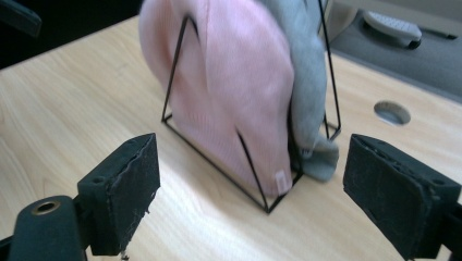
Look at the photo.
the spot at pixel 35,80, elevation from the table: 0.0 centimetres.
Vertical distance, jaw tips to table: 15.9 centimetres.
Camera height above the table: 24.9 centimetres.
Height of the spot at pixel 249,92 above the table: 13.6 centimetres.
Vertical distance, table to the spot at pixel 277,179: 3.9 centimetres.
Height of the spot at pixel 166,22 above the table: 15.4 centimetres.
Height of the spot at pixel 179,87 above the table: 8.3 centimetres.
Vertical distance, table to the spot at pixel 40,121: 0.0 centimetres.
